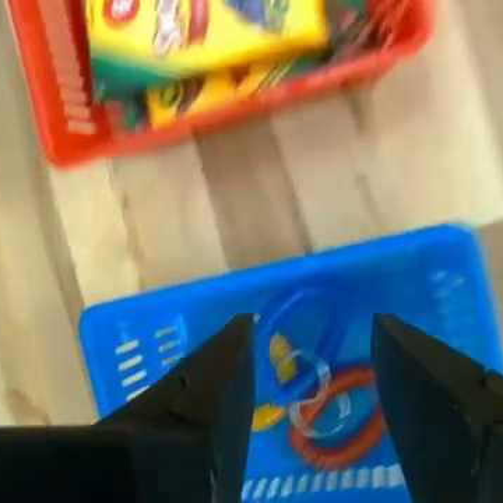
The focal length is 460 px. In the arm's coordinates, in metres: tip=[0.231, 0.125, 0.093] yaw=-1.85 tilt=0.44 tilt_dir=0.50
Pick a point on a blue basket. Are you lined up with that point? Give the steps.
Blue basket: at (407, 274)
Where the gripper would land: (374, 282)
Offset right in the image ≈ 0.014 m
Offset up in the image ≈ 0.004 m
Image right, in the arm's axes = (cos(yaw), sin(yaw)) = (cos(-1.85), sin(-1.85)) = (-0.276, -0.961)
Image up, in the arm's axes = (-sin(yaw), cos(yaw)) = (0.961, -0.276)
Move = offset right × image right + offset up × image up = 0.014 × (-0.276, -0.961) + 0.004 × (0.961, -0.276) = (0.000, -0.015) m
New position = tip + move = (0.231, 0.125) + (0.000, -0.015) = (0.231, 0.110) m
Length of the move = √(0.000² + (-0.015)²) = 0.015 m
Lined up (within 0.02 m)? 0.015 < 0.02, so yes
